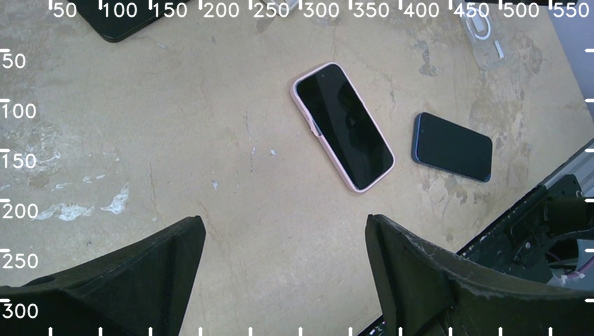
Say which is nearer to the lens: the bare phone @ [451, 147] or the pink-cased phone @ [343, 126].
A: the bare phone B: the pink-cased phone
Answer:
B
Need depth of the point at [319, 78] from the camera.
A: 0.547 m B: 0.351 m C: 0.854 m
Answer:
B
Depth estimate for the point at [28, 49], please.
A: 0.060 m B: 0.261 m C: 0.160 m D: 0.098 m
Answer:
B
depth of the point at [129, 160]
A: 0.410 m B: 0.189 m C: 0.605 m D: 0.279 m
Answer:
D
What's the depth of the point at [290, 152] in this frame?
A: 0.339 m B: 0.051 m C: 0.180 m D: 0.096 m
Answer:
A
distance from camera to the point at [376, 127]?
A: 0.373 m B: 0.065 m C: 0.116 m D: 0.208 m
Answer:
A
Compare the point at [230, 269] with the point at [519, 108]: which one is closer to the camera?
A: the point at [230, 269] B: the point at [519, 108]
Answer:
A
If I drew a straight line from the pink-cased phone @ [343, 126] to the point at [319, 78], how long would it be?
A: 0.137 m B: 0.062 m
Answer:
B
